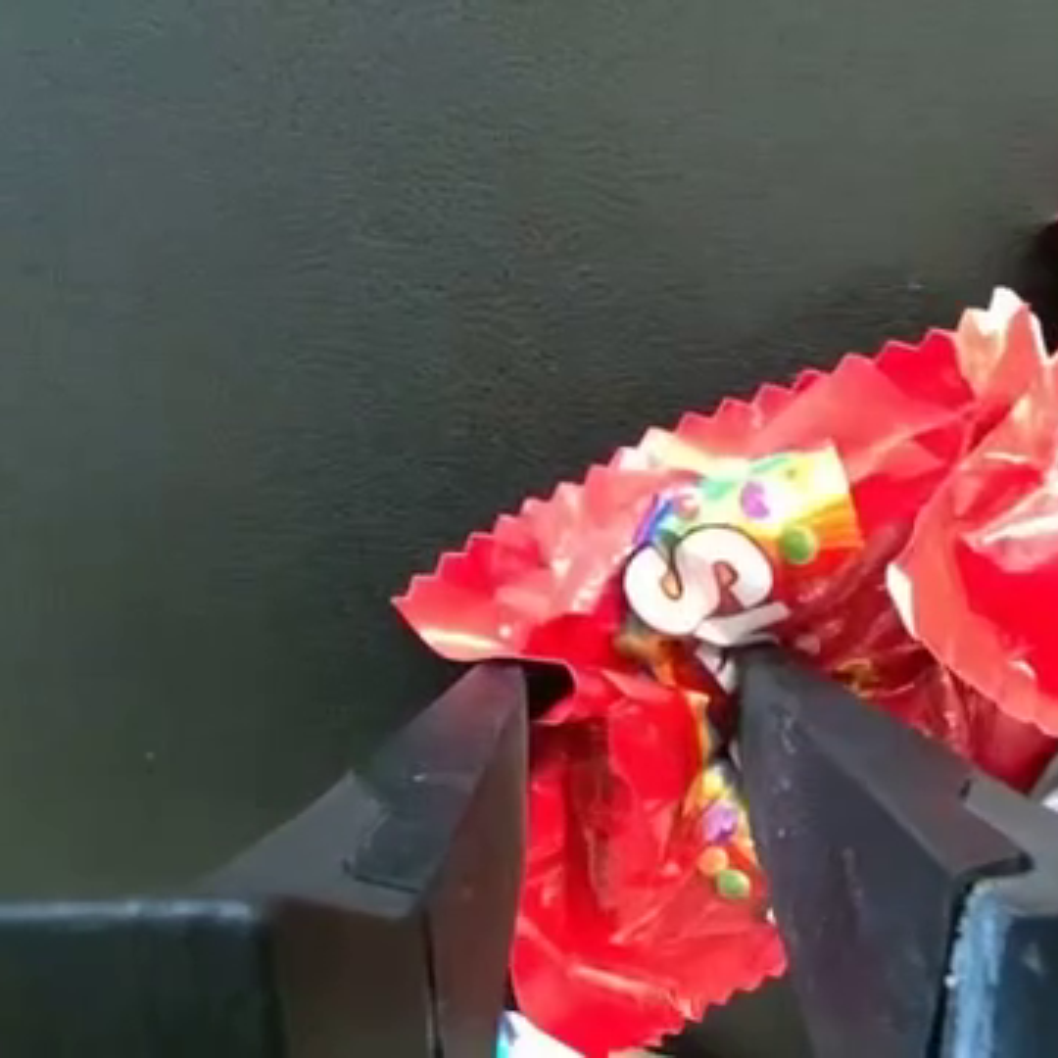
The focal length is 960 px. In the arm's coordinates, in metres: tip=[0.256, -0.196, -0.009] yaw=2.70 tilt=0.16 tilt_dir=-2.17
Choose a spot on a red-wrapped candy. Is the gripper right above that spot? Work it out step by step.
Red-wrapped candy: at (627, 771)
Where the gripper would land: (648, 690)
Error right in the picture ≈ -0.004 m
Error up in the picture ≈ -0.004 m
Picture right, in the arm's axes = (cos(yaw), sin(yaw)) = (cos(2.70), sin(2.70)) = (-0.904, 0.427)
Picture up, in the arm's axes = (-sin(yaw), cos(yaw)) = (-0.427, -0.904)
Move = error right · picture right + error up · picture up = -0.004 · (-0.904, 0.427) + (-0.004) · (-0.427, -0.904) = (0.005, 0.002) m
Target = tip + move = (0.256, -0.196) + (0.005, 0.002) = (0.261, -0.194) m
Length of the move = √(0.005² + 0.002²) = 0.005 m
Lined up (within 0.02 m)? 0.005 < 0.02, so yes
